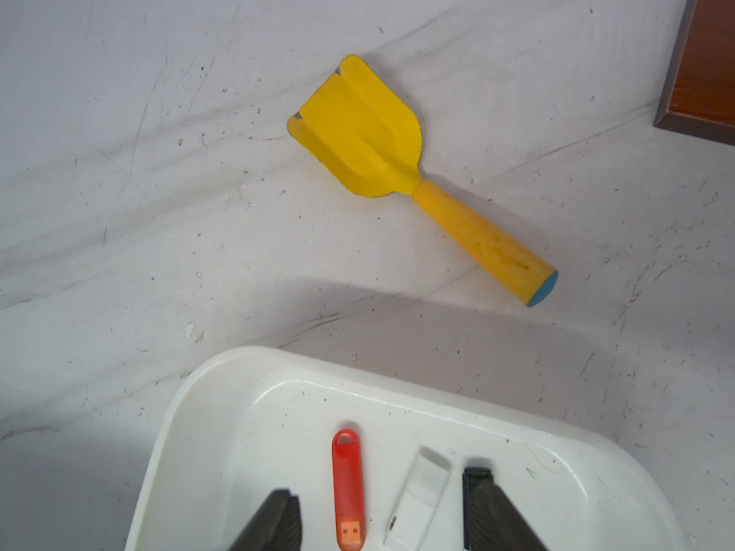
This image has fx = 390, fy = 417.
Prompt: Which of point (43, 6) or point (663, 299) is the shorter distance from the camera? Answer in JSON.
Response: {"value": "point (663, 299)"}

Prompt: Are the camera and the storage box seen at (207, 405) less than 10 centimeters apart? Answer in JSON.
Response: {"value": false}

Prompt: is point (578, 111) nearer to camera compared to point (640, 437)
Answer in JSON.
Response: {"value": false}

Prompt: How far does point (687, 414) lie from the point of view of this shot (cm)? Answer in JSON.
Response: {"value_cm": 21.0}

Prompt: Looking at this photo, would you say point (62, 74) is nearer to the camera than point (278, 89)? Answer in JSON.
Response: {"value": false}

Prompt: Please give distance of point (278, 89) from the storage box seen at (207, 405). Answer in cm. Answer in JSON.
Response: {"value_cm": 22.8}

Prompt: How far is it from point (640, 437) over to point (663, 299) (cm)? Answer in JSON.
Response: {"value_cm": 7.8}

